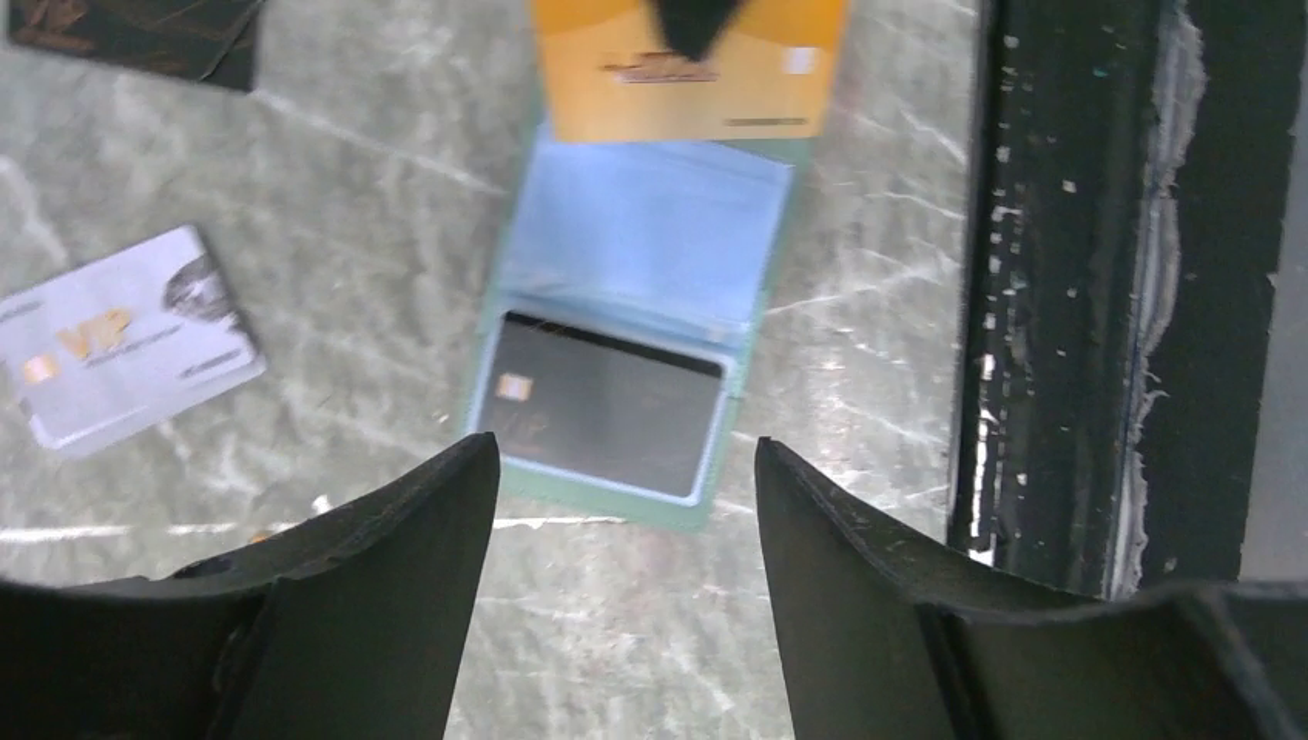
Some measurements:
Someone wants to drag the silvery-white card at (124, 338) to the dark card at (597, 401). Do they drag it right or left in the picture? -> right
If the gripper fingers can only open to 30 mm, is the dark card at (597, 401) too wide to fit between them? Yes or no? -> yes
